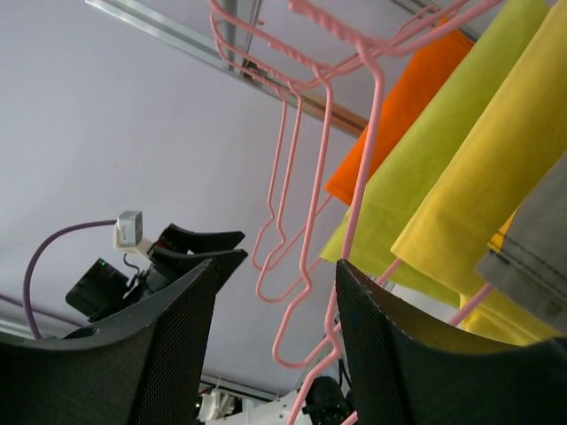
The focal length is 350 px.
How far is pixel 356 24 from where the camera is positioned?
712mm

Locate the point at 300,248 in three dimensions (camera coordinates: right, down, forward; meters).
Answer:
(0.043, 0.081, 0.855)

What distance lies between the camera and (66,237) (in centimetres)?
75.3

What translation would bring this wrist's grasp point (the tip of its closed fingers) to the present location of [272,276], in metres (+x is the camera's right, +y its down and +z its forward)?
(-0.024, 0.133, 0.721)

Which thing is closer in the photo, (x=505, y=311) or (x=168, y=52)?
(x=505, y=311)

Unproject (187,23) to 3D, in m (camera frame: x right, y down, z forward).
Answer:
(-0.154, -0.309, 0.552)

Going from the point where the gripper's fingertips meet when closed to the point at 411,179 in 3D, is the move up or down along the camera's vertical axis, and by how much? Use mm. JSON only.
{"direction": "up", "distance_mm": 55}

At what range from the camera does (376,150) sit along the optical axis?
1.393 ft

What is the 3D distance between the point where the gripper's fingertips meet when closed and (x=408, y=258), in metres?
0.145

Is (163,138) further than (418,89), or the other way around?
(163,138)

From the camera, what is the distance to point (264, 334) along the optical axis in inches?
36.33

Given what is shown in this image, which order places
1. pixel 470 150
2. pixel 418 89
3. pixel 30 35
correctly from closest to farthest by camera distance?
pixel 470 150
pixel 418 89
pixel 30 35

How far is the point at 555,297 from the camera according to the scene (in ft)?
0.556

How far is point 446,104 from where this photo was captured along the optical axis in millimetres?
321

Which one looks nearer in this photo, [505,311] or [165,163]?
[505,311]

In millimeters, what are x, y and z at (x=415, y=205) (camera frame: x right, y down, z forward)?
(130, -9, 342)

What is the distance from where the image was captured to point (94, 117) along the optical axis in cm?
69.7

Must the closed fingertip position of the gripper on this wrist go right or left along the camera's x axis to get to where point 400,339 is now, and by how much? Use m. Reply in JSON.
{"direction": "right", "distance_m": 0.027}

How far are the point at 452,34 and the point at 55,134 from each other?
0.724 metres

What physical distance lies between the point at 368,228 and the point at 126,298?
348 mm

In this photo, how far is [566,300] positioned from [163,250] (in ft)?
1.320

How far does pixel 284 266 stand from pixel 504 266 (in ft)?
2.302

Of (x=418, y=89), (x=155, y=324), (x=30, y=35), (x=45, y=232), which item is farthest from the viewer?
(x=45, y=232)

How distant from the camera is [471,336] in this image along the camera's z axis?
7.2cm

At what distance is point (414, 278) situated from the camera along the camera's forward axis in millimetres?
356

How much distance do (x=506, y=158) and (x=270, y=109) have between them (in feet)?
1.839

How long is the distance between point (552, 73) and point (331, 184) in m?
0.250
